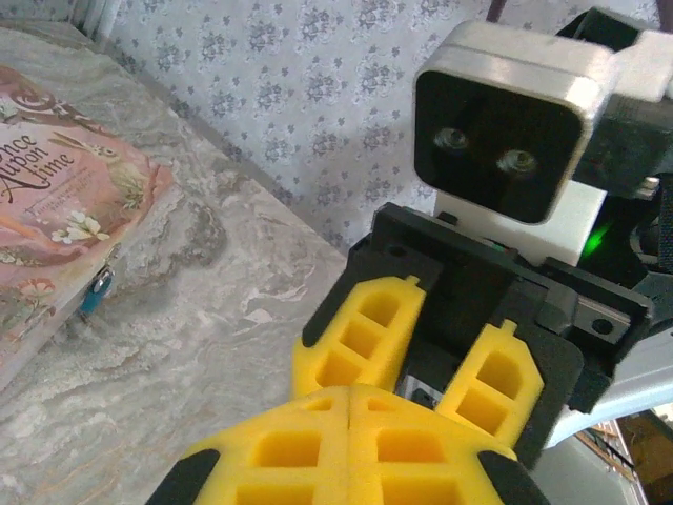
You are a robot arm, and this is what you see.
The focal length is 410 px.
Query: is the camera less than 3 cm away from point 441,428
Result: No
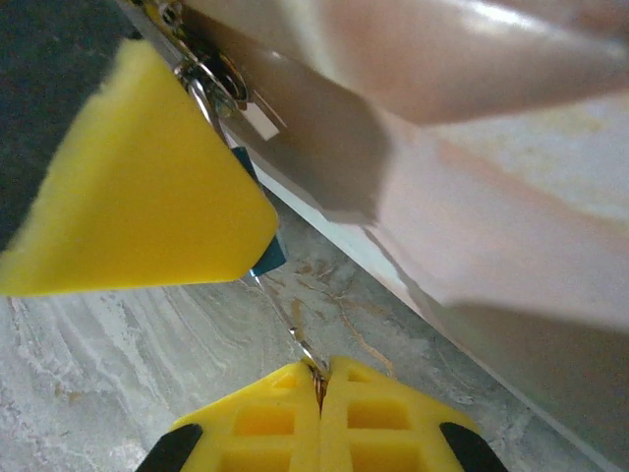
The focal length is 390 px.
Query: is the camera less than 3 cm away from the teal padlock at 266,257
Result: No
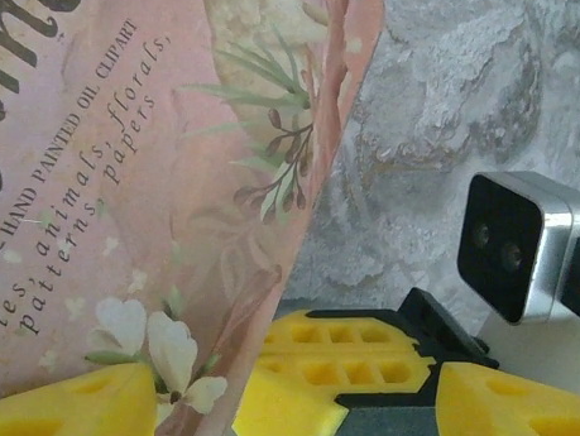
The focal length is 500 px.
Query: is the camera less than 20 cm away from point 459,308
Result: No
